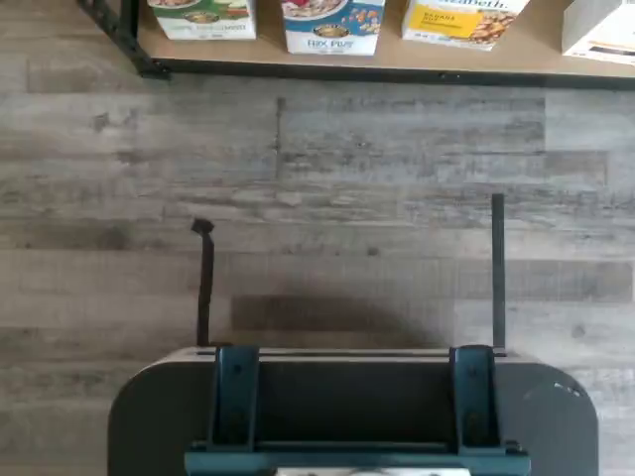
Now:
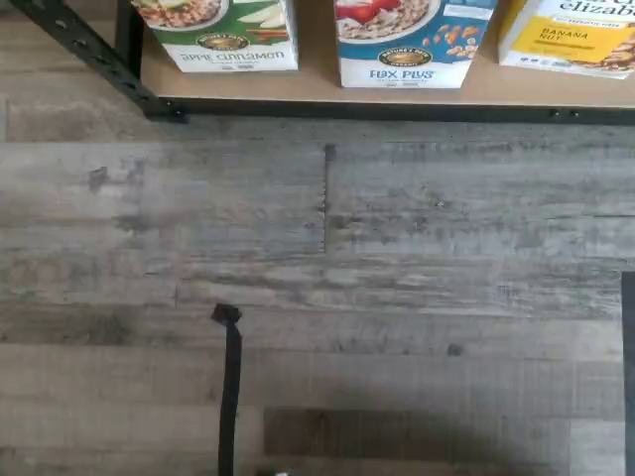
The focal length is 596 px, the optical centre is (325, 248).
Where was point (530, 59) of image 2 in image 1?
[422, 35]
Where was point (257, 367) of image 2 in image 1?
[226, 266]
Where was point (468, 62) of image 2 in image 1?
[375, 36]
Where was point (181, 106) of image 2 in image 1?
[166, 66]
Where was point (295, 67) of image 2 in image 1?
[253, 37]
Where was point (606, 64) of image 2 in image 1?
[474, 39]
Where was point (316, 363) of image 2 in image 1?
[270, 262]
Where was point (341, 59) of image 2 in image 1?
[287, 32]
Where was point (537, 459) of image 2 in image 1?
[430, 329]
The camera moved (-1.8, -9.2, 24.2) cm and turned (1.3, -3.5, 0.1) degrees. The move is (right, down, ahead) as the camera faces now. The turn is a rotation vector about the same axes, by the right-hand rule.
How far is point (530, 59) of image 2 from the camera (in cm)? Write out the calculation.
Same point in image 1: (422, 35)
Lens distortion: small
Without the rotation = (422, 35) rotated by (-1.3, 3.5, -0.1) degrees = (459, 48)
Parallax in x = 459 - 530 = -71 px
Pixels from centre = 459 - 325 = 134 px
Depth = (focal length · move right - pixels from centre · move ahead) / parallax = (596 · (-1.8) - 134 · 24.2) / (-71) = (-1072.8 - 3242.8) / (-71) = -4315.6 / (-71) = 60.8 cm
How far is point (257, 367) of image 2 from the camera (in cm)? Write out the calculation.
Same point in image 1: (226, 266)
Lens distortion: small
Without the rotation = (226, 266) rotated by (-1.3, 3.5, -0.1) degrees = (263, 279)
Parallax in y = 279 - 367 = -88 px
Pixels from centre = 279 - 248 = 31 px
Depth = (focal length · move down - pixels from centre · move ahead) / parallax = (596 · (-9.2) - 31 · 24.2) / (-88) = (-5483.2 - 750.2) / (-88) = -6233.4 / (-88) = 70.8 cm
